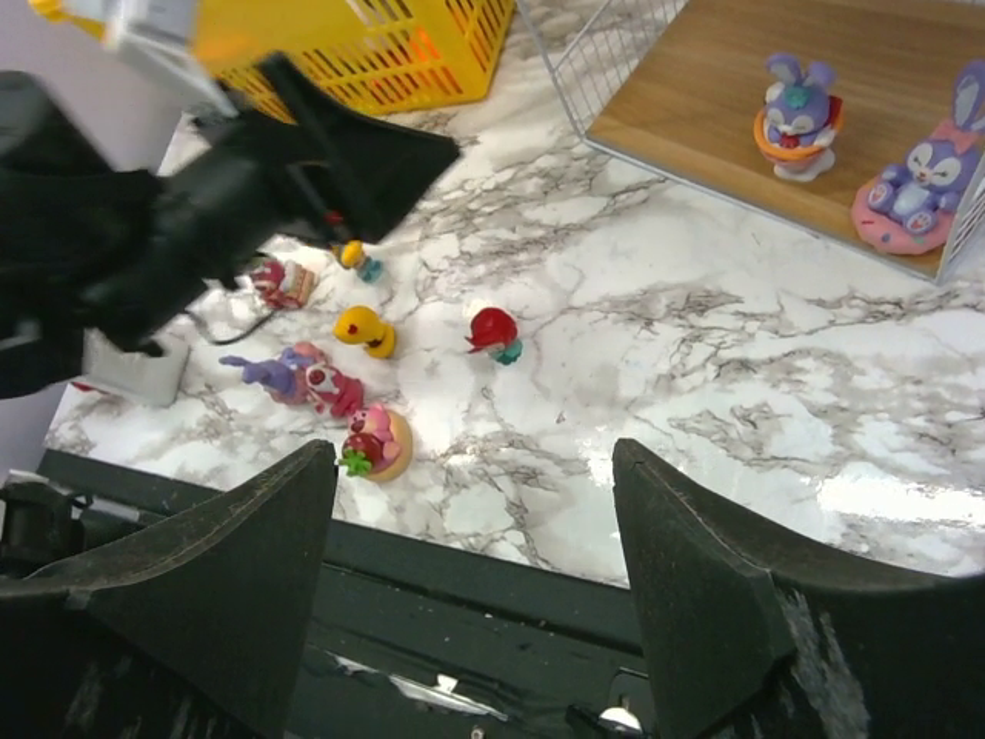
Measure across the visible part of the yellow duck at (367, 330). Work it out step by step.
True size ≈ 5.3 cm
Opposite edges: (341, 317), (394, 344)
Size in the image = √((394 - 341)² + (344 - 317)²) = 59 px
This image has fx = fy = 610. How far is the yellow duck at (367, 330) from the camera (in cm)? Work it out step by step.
Depth = focal length × true size / size in the image = 610 × 5.3 / 59 = 54.8 cm
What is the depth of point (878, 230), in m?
0.367
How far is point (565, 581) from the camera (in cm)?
41.3
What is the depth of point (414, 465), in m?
0.497
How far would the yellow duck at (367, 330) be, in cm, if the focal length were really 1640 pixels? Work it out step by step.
Depth = focal length × true size / size in the image = 1640 × 5.3 / 59 = 147.3 cm
